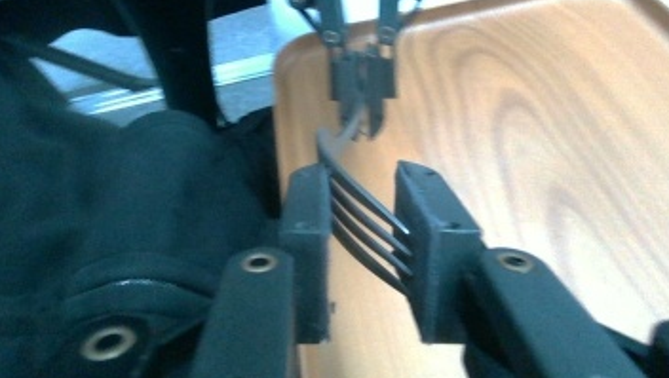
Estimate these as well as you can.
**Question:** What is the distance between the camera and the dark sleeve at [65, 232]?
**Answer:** 21.5cm

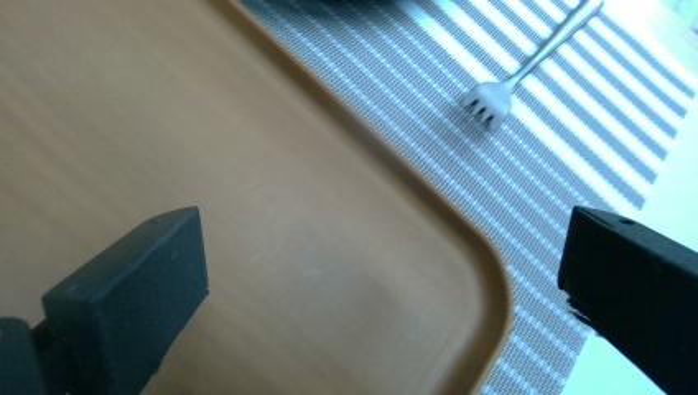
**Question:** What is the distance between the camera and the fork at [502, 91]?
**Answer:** 19.5cm

